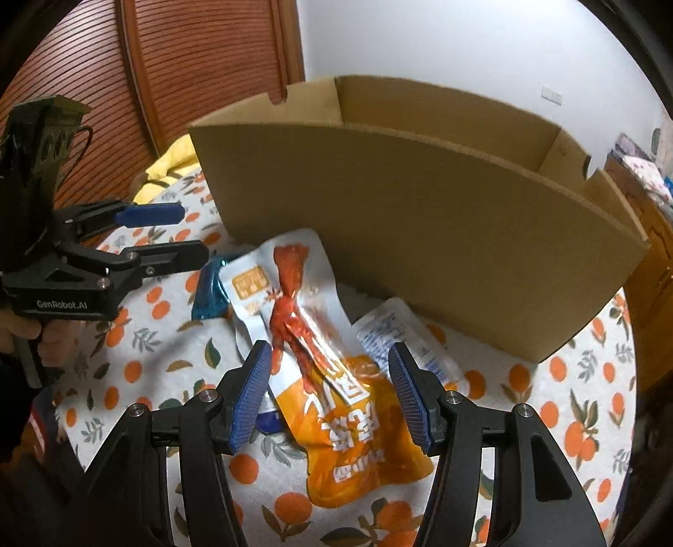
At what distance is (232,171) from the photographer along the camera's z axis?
0.554ft

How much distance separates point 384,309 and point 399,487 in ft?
0.374

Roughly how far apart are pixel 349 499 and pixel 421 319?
12.9 cm

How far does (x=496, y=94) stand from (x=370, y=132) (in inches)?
84.85

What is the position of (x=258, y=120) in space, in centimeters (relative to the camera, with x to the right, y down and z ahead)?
(-7.3, -15.7, 21.5)

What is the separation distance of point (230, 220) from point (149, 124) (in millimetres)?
715

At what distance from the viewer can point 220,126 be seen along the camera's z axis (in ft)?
0.456

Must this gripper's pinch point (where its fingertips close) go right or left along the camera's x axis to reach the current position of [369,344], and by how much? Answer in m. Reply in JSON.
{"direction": "right", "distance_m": 0.022}

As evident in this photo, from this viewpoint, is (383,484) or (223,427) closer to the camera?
(223,427)

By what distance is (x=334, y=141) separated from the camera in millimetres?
111

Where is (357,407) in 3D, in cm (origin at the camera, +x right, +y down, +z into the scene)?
(1.3, 6.3, 11.6)

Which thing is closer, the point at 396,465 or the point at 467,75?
the point at 396,465

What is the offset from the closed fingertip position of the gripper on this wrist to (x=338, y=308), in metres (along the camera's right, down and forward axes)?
(0.002, -0.021, 0.009)

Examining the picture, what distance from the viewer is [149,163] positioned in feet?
2.122

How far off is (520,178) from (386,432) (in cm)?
13.0

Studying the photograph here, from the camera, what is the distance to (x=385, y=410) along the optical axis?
4.56 inches

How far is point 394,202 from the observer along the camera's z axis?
12.1 cm

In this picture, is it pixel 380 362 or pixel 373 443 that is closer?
pixel 373 443

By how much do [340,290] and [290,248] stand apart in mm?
56

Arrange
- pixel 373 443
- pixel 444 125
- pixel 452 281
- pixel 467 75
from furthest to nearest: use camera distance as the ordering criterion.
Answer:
1. pixel 467 75
2. pixel 444 125
3. pixel 452 281
4. pixel 373 443

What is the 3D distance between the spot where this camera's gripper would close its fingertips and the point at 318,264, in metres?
0.057

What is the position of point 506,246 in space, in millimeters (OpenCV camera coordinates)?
(83, -15, 102)

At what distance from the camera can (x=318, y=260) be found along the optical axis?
16.3 centimetres

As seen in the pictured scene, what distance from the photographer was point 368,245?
15.6 cm

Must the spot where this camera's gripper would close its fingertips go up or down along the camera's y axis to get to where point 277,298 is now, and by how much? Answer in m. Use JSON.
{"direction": "up", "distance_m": 0.025}

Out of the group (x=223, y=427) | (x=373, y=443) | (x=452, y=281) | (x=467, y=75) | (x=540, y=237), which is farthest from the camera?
(x=467, y=75)

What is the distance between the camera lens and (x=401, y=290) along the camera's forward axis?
17.1 cm
